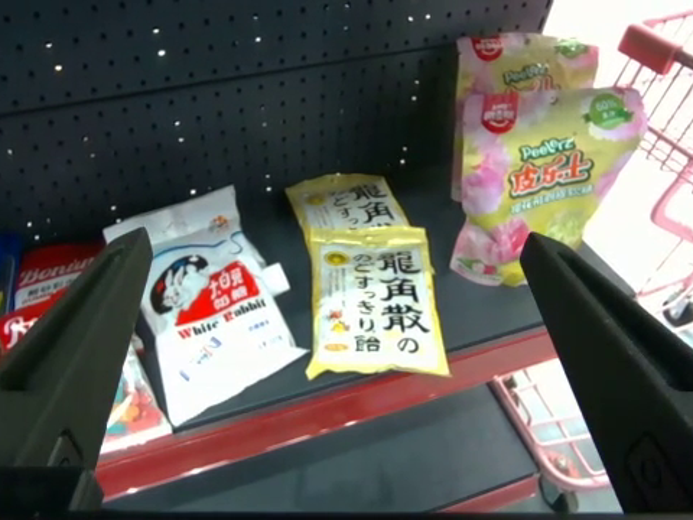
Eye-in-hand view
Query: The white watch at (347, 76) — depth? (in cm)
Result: I don't see a white watch.
Query: What's the camera depth reading for the point at (166, 127)? (in cm)
Result: The point at (166, 127) sits about 50.7cm away.
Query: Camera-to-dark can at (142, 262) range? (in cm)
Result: I don't see any dark can in this image.
Query: Can you tell how far the yellow bag at (374, 304) is from the camera? (in cm)
Result: I'd estimate 48.2cm.
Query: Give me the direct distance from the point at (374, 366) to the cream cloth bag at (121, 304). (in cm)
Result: No cream cloth bag in view, so I can't say.
Query: Where in the image do you see a pink-green bag, and how far from the camera (in cm)?
Result: (537, 161), 46.6cm
